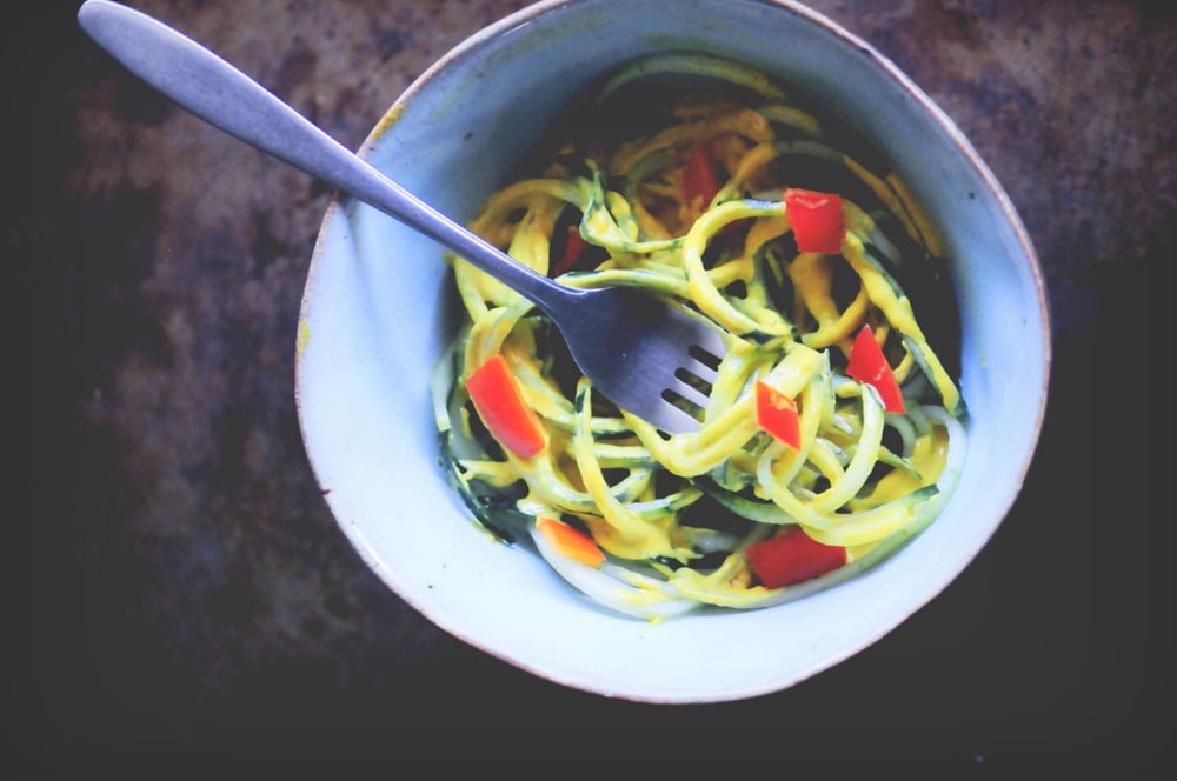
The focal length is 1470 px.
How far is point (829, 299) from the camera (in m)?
0.338
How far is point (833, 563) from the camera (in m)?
0.331
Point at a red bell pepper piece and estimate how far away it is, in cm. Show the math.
Location: (505, 408)
Edges: (479, 366), (532, 455)
Apparent size = √((532 - 479)² + (455 - 366)²) = 104 px
Actual size ≈ 2.4 cm
Distance = focal length × actual size / apparent size = 1470 × 2.4 / 104 = 33.9 cm
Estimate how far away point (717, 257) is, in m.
0.347
